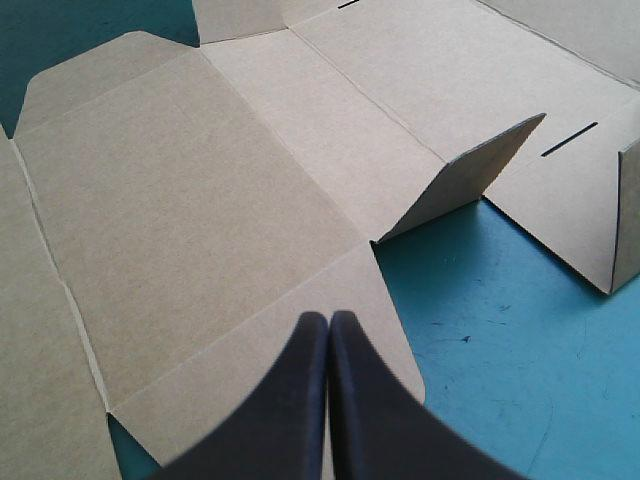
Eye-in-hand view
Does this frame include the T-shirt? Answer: Nope.
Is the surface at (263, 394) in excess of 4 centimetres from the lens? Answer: Yep.
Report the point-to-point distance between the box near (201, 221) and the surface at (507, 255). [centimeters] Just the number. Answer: 21.0
